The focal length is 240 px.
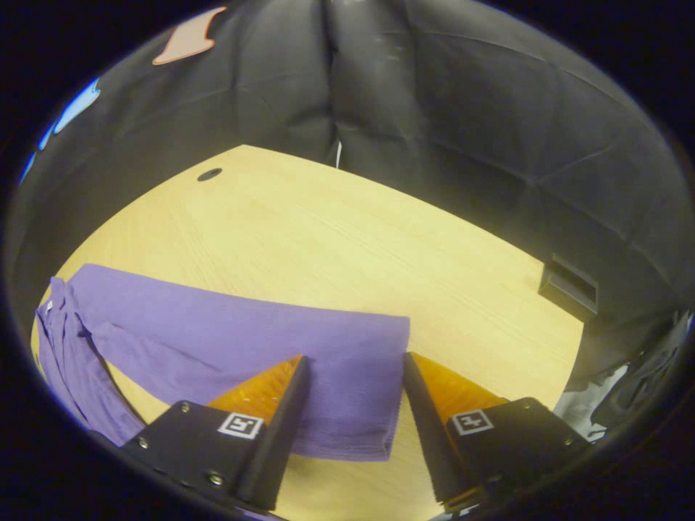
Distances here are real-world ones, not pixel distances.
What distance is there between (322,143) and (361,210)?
0.489 meters

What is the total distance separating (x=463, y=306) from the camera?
16.7cm

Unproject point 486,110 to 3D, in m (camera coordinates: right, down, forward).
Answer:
(0.272, -0.344, 0.303)

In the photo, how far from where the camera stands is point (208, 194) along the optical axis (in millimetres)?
313

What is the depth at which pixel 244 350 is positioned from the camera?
14.3 cm

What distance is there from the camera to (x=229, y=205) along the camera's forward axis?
0.282m

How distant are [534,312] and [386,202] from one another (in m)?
0.210

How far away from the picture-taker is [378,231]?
23.2 centimetres

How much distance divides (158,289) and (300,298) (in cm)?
16.3

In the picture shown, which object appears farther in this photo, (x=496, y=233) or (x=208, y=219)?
(x=496, y=233)

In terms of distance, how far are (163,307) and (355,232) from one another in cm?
21.3

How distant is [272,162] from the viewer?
375 mm

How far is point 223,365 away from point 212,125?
1.957 feet

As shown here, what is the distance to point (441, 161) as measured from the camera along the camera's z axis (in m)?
0.459

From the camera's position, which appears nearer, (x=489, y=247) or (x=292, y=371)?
(x=292, y=371)

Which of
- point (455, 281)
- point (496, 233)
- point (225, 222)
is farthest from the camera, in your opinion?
point (496, 233)

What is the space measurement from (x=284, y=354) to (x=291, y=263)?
3.72 inches

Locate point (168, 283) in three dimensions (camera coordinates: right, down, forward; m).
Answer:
(-0.188, 0.025, 0.188)

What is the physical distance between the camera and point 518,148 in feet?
1.035

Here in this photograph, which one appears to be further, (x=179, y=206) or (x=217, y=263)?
(x=179, y=206)

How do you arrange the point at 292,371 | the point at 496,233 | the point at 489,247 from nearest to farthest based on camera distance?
the point at 292,371
the point at 489,247
the point at 496,233

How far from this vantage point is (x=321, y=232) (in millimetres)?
234

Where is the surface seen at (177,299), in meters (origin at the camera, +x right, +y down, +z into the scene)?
(-0.162, 0.040, 0.174)
